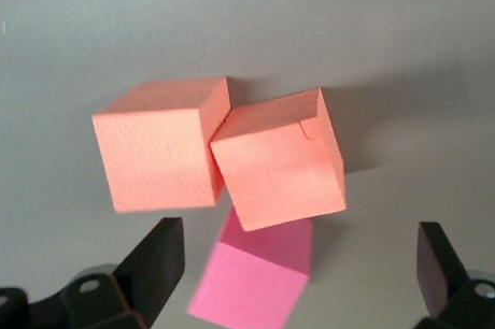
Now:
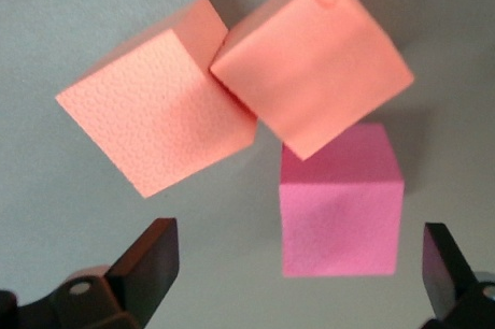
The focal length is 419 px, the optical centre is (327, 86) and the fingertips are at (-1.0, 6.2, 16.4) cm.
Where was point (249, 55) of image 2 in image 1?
[241, 147]
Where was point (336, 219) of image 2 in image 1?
[248, 284]
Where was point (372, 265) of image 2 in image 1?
out of view
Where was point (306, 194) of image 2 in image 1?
[234, 256]
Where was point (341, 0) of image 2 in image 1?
[319, 139]
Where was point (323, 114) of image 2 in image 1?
[273, 206]
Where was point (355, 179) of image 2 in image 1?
[275, 259]
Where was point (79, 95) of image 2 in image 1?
[110, 123]
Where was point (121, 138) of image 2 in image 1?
[122, 163]
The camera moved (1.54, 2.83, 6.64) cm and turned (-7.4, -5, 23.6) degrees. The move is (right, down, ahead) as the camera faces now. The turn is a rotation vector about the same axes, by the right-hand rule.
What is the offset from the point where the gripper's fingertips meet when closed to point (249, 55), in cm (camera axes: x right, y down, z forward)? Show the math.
In image 1: (241, 147)
Lens distortion: small
Corrected for the turn = (241, 147) rotated by (7.4, 5, -23.6) degrees = (298, 115)
Shift in y = 115 − 55 = 60 px
Pixels from centre = 115 − 86 = 29 px
Depth = (focal length × move down − pixels from centre × move ahead) / shift = (419 × 2.83 − 29 × 6.64) / 60 = (1185.77 − 192.56) / 60 = 993.21 / 60 = 16.6 cm
Right of the camera = (x − centre x) × depth / focal length = (249 − 327) × 16.6 / 419 = -3.1 cm
Down from the camera = (y − centre y) × depth / focal length = (55 − 86) × 16.6 / 419 = -1.2 cm
Offset = (right, down, depth) − fingertips = (-3.1, -1.2, 16.6) − (-1.0, 6.2, 16.4) = (-2.1, -7.4, 0.2) cm
Would closing now pinch that exact spot? no
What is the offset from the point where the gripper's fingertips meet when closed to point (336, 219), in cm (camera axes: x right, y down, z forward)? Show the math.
In image 1: (248, 284)
Lens distortion: small
Corrected for the turn = (248, 284) rotated by (7.4, 5, -23.6) degrees = (358, 229)
Shift in x = 358 − 336 = 22 px
Pixels from centre = 358 − 327 = 31 px
Depth = (focal length × move right − pixels from centre × move ahead) / shift = (419 × 1.54 − 31 × 6.64) / 22 = (645.26 − 205.84) / 22 = 439.42 / 22 = 20.0 cm
Right of the camera = (x − centre x) × depth / focal length = (336 − 327) × 20.0 / 419 = 0.4 cm
Down from the camera = (y − centre y) × depth / focal length = (219 − 86) × 20.0 / 419 = 6.3 cm
Offset = (right, down, depth) − fingertips = (0.4, 6.3, 20.0) − (-1.0, 6.2, 16.4) = (1.4, 0.1, 3.6) cm
Would closing now pinch that exact spot? no
